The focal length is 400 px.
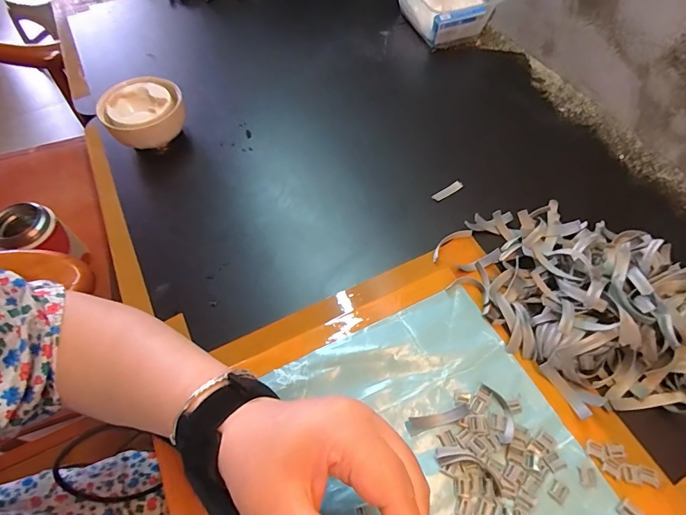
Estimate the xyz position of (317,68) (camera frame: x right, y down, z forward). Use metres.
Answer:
(-0.037, -0.271, 0.575)

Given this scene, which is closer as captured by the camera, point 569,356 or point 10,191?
point 569,356

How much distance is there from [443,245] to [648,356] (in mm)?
187

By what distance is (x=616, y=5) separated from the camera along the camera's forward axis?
445 millimetres

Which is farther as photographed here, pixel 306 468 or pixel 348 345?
pixel 348 345

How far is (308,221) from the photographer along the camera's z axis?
1.384 feet

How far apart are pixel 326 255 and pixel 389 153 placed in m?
0.17

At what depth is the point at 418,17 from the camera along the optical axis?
577mm

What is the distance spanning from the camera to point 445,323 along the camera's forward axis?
1.169ft

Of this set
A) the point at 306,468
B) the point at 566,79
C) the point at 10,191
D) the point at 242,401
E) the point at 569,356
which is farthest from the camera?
the point at 10,191

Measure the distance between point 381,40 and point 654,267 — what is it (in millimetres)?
478

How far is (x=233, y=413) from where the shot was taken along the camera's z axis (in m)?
0.23

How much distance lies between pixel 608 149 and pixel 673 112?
0.07 meters

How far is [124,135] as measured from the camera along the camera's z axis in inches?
17.43

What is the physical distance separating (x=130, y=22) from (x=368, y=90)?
0.48m

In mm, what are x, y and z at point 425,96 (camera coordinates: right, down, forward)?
(114, -222, 554)

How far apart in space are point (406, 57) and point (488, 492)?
21.86 inches

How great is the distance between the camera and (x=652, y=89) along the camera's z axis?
0.45m

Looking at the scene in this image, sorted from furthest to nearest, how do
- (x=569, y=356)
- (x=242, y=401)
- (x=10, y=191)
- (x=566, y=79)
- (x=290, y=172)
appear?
(x=10, y=191), (x=566, y=79), (x=290, y=172), (x=569, y=356), (x=242, y=401)

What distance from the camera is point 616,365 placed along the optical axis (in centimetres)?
32.9

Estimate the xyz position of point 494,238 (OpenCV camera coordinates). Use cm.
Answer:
(15.5, -1.9, 41.1)

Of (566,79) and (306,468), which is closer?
(306,468)

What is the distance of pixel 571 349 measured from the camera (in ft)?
1.03
